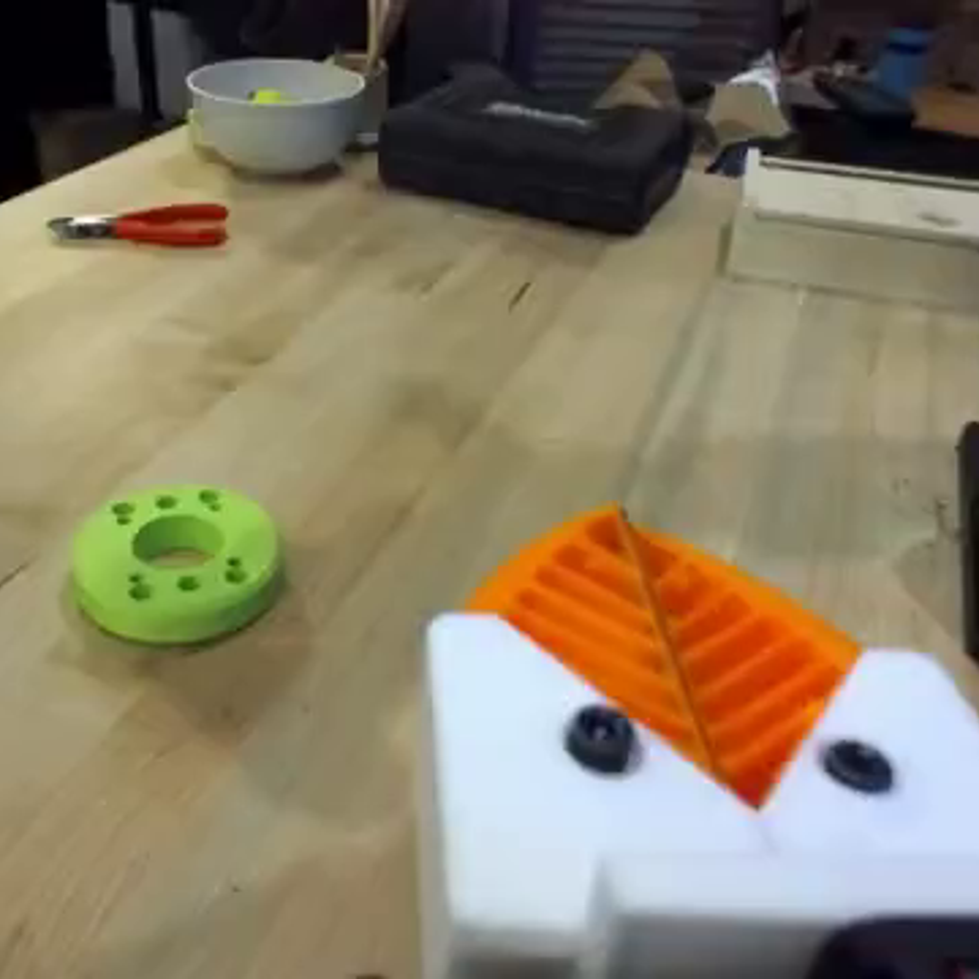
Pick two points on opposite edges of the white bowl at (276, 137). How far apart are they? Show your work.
Physical span ≈ 13.7 cm
Opposite edges: (194, 116), (357, 116)
Apparent span = 357 − 194 = 163 px
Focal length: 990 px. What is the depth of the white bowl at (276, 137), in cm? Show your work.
Depth = focal length × physical span ÷ apparent span = 990 × 13.7 ÷ 163 = 83.2 cm
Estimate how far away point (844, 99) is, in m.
1.445
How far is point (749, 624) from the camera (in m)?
0.143
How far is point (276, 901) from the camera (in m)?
0.311
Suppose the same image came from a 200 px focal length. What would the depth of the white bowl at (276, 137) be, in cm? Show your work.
Depth = focal length × physical span ÷ apparent span = 200 × 13.7 ÷ 163 = 16.8 cm
